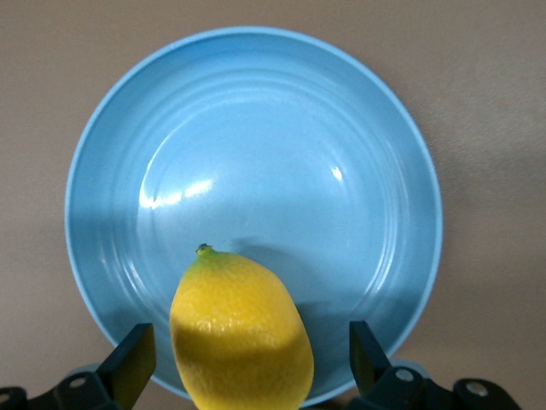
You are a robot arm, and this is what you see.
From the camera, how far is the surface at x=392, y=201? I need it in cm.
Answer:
16.8 centimetres
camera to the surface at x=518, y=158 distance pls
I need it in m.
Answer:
0.168 metres
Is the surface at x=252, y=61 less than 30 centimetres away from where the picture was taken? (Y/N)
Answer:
Y
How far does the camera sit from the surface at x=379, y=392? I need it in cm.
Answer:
9.5 centimetres
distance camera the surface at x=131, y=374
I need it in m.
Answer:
0.125 metres
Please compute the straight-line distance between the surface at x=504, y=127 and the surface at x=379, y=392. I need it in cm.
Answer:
14.8 centimetres
